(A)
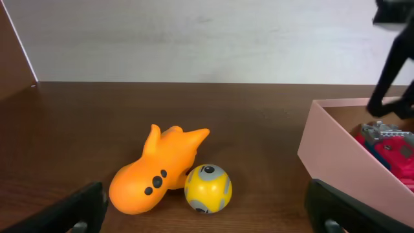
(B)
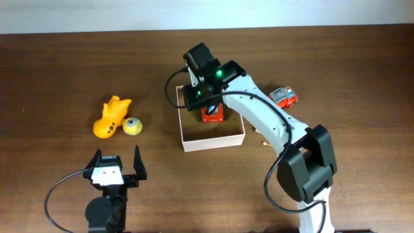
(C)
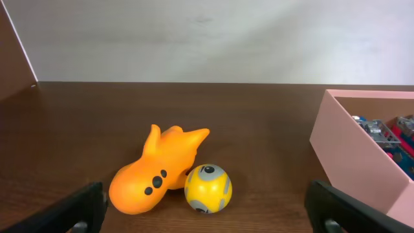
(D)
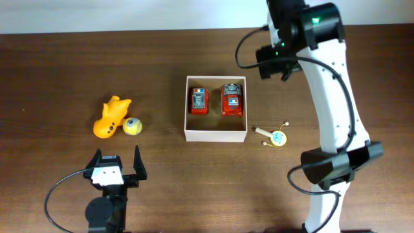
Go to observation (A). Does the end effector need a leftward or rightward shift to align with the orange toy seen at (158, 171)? left
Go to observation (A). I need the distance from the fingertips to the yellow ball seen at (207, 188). 5.8 in
